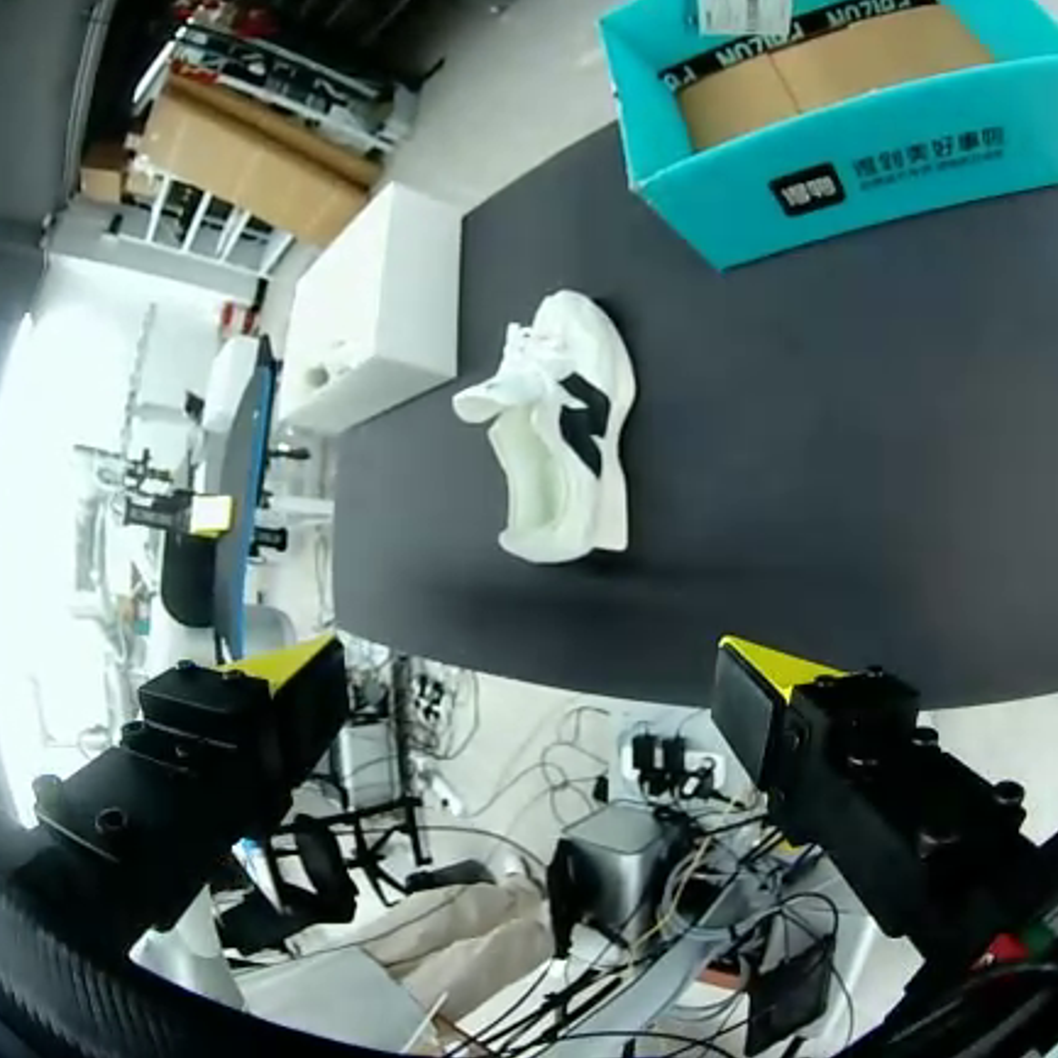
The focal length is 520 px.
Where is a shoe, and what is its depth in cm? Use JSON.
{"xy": [558, 428], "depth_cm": 46.9}
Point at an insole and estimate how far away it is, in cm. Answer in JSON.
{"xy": [526, 489], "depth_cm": 51.5}
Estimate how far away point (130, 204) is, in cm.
364.8
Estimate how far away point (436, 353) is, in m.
0.711
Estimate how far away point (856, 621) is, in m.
0.339
